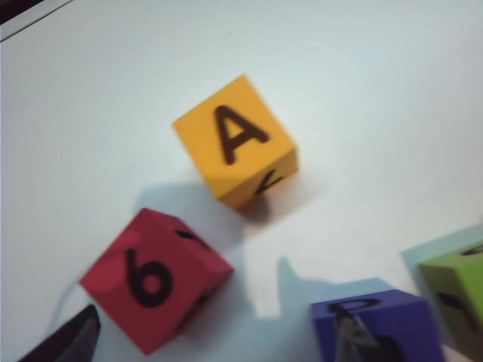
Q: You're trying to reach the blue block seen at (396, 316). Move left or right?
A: right
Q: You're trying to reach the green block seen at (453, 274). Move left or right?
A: right
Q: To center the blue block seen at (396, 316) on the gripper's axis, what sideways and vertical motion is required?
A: right: 73 mm, down: 43 mm
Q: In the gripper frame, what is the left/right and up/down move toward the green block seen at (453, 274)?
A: right: 100 mm, down: 31 mm
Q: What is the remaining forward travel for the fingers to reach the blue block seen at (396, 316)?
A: roughly 37 mm
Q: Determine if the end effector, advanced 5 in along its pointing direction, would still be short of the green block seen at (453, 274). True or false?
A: false
